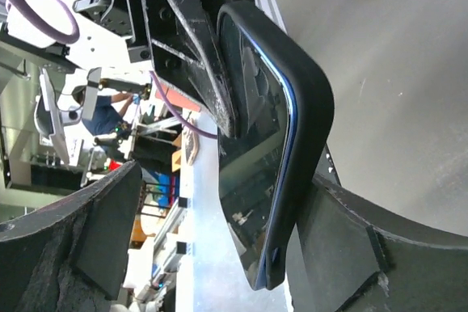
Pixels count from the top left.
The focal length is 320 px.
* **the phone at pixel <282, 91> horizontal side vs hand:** right
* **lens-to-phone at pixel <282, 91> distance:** 4 inches
